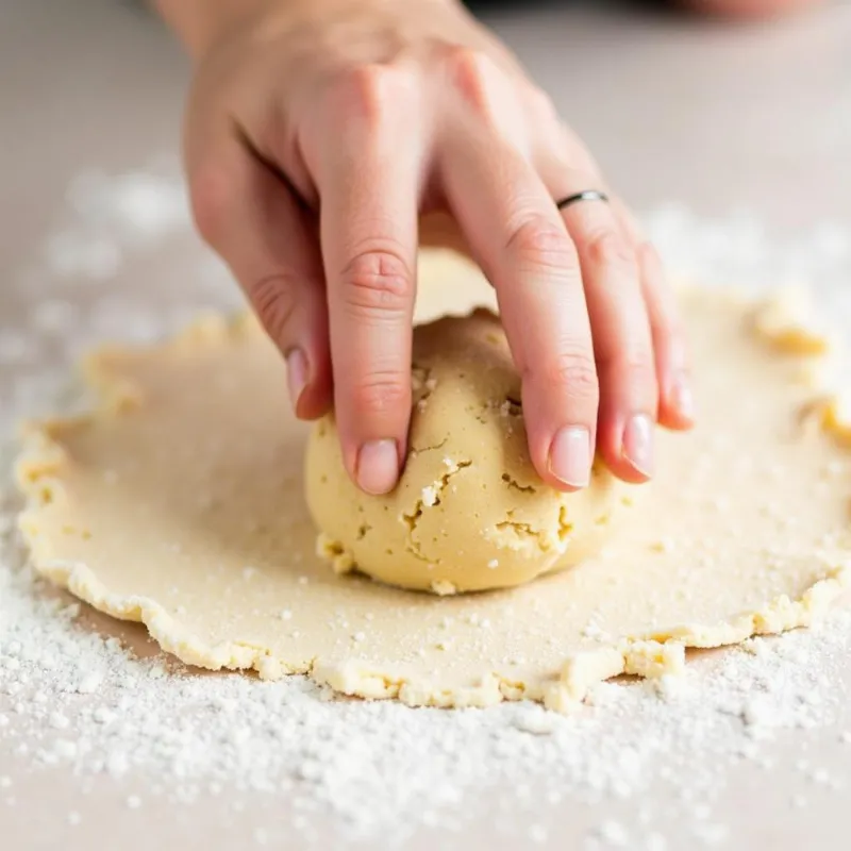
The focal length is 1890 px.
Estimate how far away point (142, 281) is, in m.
0.66
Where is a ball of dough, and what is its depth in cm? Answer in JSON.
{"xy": [456, 481], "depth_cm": 46.7}
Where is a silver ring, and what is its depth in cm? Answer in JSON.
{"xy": [582, 198], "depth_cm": 48.8}
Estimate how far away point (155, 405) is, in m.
0.57
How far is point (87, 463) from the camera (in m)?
0.54
